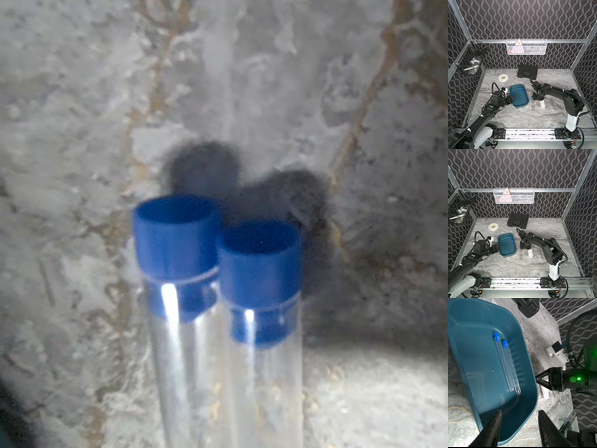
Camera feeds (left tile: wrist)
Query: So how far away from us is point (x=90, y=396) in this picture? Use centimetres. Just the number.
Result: 13.6
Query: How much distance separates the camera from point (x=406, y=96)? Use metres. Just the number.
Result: 0.081
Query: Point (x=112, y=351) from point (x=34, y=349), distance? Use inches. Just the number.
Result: 0.8
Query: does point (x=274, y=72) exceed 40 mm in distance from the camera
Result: yes
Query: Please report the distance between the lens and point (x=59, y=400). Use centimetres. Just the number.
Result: 14.0
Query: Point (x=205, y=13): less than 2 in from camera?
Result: no
